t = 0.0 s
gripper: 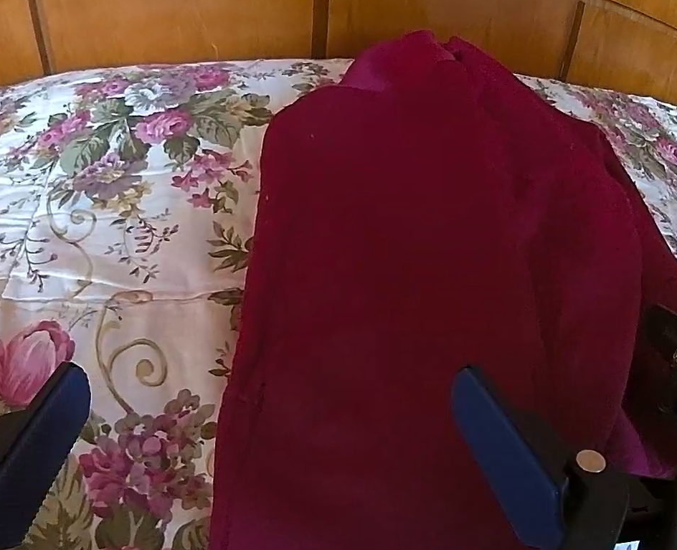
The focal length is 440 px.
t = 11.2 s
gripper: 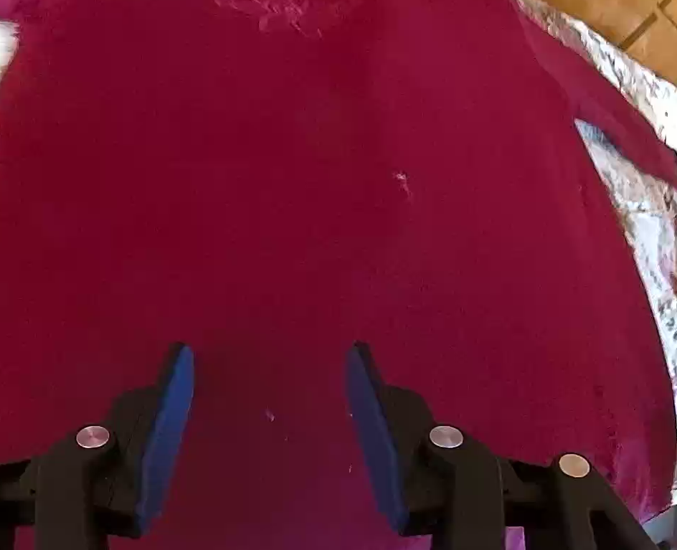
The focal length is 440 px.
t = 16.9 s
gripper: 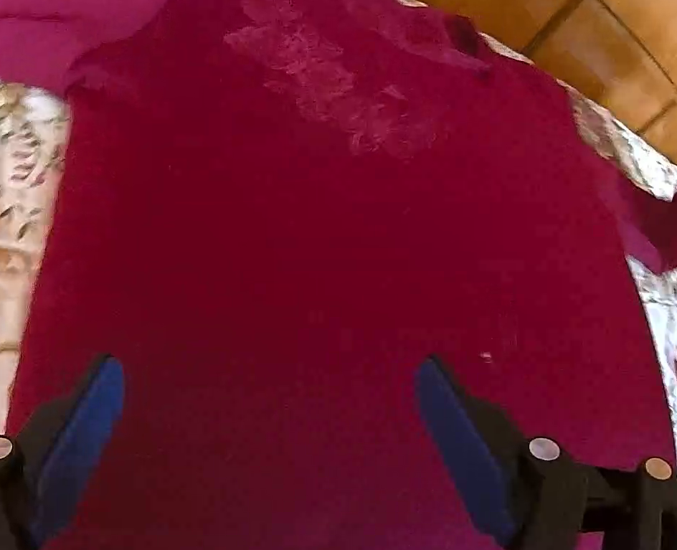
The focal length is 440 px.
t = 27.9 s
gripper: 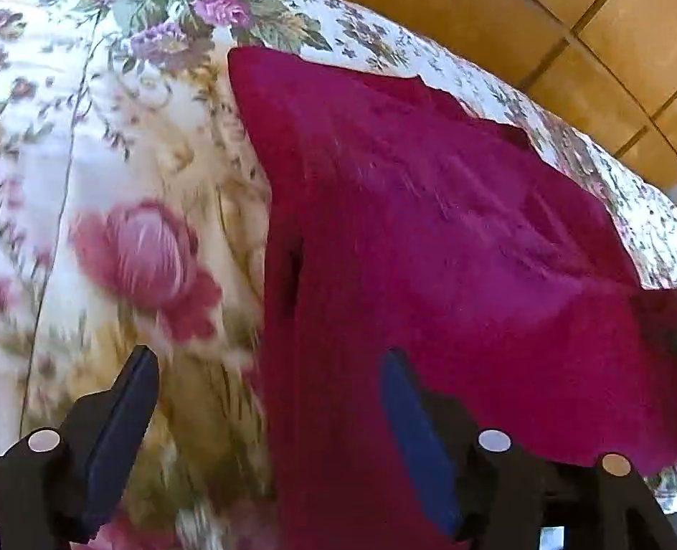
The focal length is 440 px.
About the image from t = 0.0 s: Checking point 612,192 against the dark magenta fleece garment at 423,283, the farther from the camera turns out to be point 612,192.
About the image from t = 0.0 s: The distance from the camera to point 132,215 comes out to 27.7 cm.
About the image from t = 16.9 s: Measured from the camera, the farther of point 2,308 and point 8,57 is point 8,57.
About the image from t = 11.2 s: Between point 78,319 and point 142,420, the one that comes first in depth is point 142,420.
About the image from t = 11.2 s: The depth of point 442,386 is 16.3 cm.
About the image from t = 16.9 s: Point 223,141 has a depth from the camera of 18.4 cm.
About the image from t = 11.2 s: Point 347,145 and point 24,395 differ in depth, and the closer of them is point 24,395.
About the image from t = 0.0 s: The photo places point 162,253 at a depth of 25.1 cm.
